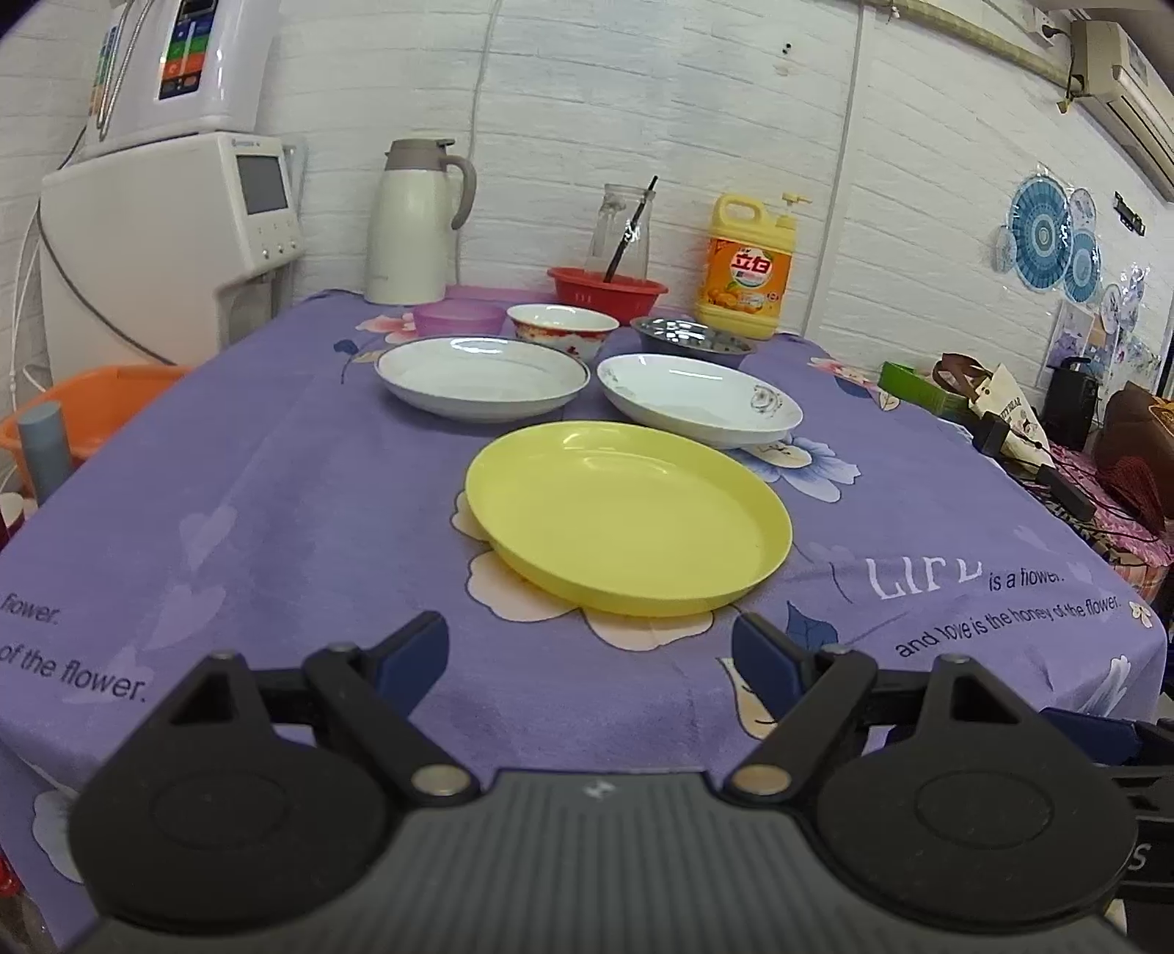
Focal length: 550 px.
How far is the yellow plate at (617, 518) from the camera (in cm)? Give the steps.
Actual span ≈ 17.5 cm
Opposite edges: (466, 490), (788, 549)
Apparent span = √((788 − 466)² + (549 − 490)²) = 327 px
Depth = focal length × actual span / apparent span = 550 × 17.5 / 327 = 29.4 cm
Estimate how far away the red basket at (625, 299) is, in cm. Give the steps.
Actual span ≈ 14.7 cm
Opposite edges: (555, 288), (653, 305)
Apparent span = √((653 − 555)² + (305 − 288)²) = 99 px
Depth = focal length × actual span / apparent span = 550 × 14.7 / 99 = 81.7 cm
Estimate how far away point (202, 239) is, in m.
0.54
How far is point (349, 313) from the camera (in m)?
0.66
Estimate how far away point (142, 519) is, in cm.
22.6
